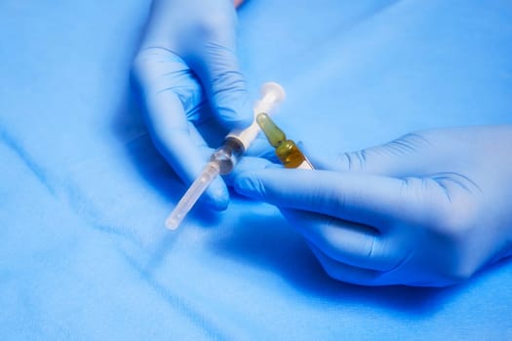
please estimate depth for the ampoule at (283,144)
(Unit: cm) Answer in a sentence.
The distance between the lens and the ampoule at (283,144) is 27.3 centimetres.
15 centimetres — is the spot at (223,69) closer than that to the camera? True or false?
False.
Find the depth of the syringe barrel at (227,155). (Unit: cm) Answer in a sentence.
The syringe barrel at (227,155) lies at roughly 27.6 centimetres from the camera.
What's the distance to the spot at (443,139) from the camera position? (Unit: cm) Answer in a sentence.
The spot at (443,139) sits 26.8 centimetres from the camera.
How far would I have to move to get from the ampoule at (283,144) to the syringe barrel at (227,155) in a straight line? (Unit: cm) Answer in a sentence.
The ampoule at (283,144) and the syringe barrel at (227,155) are 2.6 centimetres apart.
Estimate how far from the lens the spot at (438,292) is. (Unit: cm) Answer in a sentence.
The spot at (438,292) has a depth from the camera of 26.6 centimetres.
